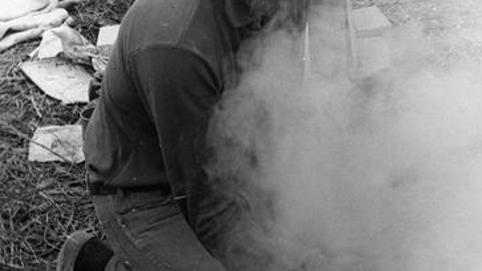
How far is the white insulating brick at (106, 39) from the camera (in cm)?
427.0
